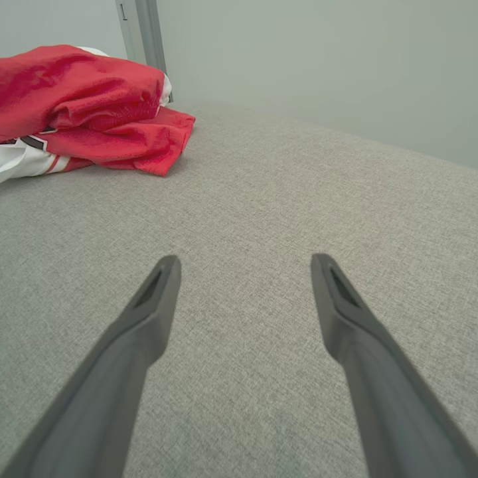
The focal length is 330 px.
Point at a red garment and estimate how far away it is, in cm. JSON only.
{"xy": [64, 88], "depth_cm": 31.8}
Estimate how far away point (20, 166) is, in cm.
33.6
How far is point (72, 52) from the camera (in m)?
0.336
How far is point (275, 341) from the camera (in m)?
0.196
